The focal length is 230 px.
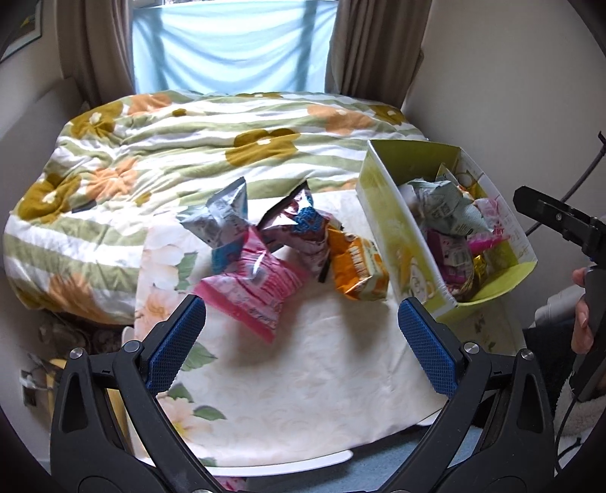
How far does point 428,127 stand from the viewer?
113.6 centimetres

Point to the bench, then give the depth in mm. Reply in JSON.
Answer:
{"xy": [303, 379], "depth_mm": 259}

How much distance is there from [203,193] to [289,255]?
1.454 ft

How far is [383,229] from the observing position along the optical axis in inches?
14.13

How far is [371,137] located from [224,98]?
736 mm

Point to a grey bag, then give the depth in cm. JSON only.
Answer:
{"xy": [224, 216], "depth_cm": 28.9}

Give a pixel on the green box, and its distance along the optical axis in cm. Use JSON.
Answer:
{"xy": [386, 228], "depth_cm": 34.8}

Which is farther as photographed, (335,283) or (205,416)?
(335,283)

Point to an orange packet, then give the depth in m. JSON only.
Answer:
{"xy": [358, 266], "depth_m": 0.291}

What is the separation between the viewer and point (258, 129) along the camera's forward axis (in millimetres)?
850

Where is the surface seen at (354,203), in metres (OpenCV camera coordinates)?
(0.101, -0.055, 0.449)

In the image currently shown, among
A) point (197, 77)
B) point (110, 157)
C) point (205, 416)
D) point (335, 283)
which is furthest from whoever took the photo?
point (197, 77)

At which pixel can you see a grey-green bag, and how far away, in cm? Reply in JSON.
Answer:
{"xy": [443, 209], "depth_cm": 27.2}

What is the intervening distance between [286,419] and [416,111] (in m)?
1.577

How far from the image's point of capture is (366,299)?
0.289 meters

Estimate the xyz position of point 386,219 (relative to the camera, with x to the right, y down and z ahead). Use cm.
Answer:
(12.8, -1.9, 34.5)

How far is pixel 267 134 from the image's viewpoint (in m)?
0.843

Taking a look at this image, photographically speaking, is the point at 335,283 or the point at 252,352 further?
the point at 335,283

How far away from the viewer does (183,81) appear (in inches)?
44.12

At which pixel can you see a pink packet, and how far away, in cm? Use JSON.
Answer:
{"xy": [254, 292], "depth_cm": 25.5}

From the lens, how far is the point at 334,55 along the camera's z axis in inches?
41.78

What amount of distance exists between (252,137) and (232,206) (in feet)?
2.058

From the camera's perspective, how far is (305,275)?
338mm
